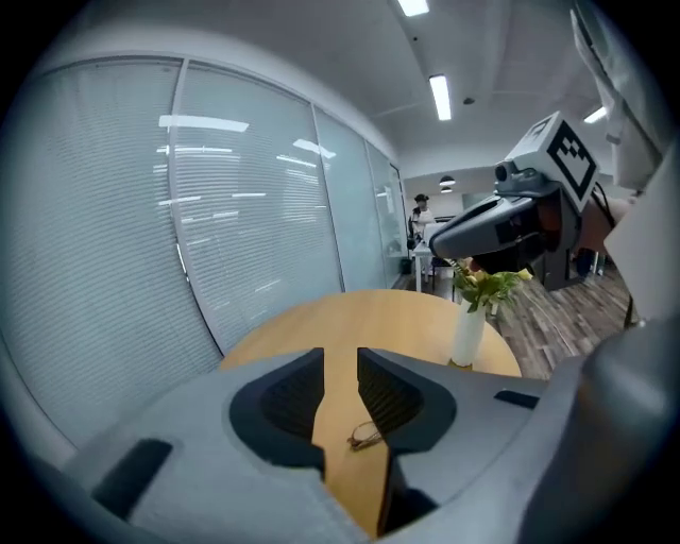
how far away is point (389, 126) from the camera in this shot
Use meters.
~2.83m
Find a vase and give the pixel. It may not be in the frame, in which case answer "unknown".
(468, 329)
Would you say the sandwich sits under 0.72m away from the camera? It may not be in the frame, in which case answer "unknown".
unknown
